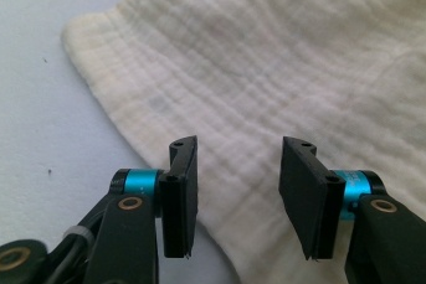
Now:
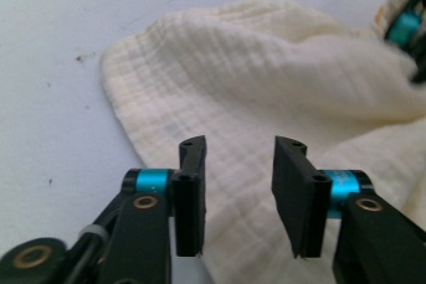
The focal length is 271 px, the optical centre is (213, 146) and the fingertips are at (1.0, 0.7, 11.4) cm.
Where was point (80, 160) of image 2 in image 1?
[81, 147]
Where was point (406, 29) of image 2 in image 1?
out of view
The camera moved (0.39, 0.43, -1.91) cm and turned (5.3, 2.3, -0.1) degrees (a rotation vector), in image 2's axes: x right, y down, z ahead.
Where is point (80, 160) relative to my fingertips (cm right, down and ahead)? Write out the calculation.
Match in image 1: (81, 147)
Lens distortion: small
With the camera's turn undone = (81, 147) rotated by (-5.3, -2.3, 0.1) degrees = (67, 172)
Disparity in x = 67 - 80 = -13 px
Pixels from centre = 67 - 213 = -146 px
Depth = (focal length * move right - pixels from centre * move ahead) / disparity = (271 * 0.39 - (-146) * (-1.91)) / (-13) = (105.69 - 278.86) / (-13) = -173.17 / (-13) = 13.3 cm
Right of the camera = (x - centre x) * depth / focal length = (80 - 213) * 13.3 / 271 = -6.5 cm
Down from the camera = (y - centre y) * depth / focal length = (160 - 146) * 13.3 / 271 = 0.7 cm
From the fingertips = (right, down, depth) - fingertips = (-6.5, 0.7, 13.3) - (1.0, 0.7, 11.4) = (-7.5, 0.0, 1.9) cm
Between the fingers? no
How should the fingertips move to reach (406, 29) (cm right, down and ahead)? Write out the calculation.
Match in image 1: out of view, so can't triangulate
Depth by eye: about 12.1 cm
Right of the camera = (x - centre x) * depth / focal length = (406 - 213) * 12.1 / 271 = 8.6 cm
Down from the camera = (y - centre y) * depth / focal length = (29 - 146) * 12.1 / 271 = -5.2 cm
From the fingertips = (right, down, depth) - fingertips = (8.6, -5.2, 12.1) - (1.0, 0.7, 11.4) = (7.6, -5.9, 0.7) cm
Between the fingers? no
